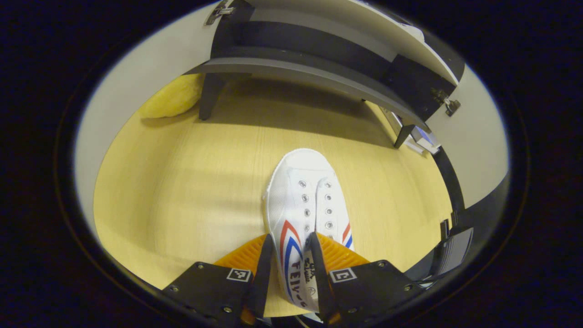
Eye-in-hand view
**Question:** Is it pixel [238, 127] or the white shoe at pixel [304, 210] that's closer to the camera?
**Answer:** Going with the white shoe at pixel [304, 210].

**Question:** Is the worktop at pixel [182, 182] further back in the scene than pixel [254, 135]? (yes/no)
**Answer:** no

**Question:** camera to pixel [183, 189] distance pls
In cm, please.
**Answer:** Around 14.7cm.

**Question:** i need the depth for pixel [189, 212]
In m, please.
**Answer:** Approximately 0.135m.

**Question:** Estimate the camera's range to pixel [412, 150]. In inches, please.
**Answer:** Somewhere near 14.5in.

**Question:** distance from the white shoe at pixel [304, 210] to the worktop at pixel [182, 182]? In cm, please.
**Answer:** Around 15.9cm, point to point.

